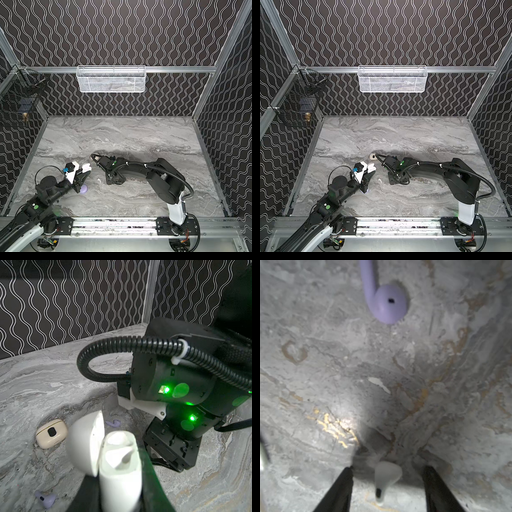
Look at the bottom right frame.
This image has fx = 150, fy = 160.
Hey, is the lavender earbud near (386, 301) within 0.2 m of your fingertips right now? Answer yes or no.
Yes.
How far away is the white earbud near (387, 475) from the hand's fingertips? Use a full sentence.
The gap between the jaw tips and the white earbud near (387, 475) is about 0.002 m.
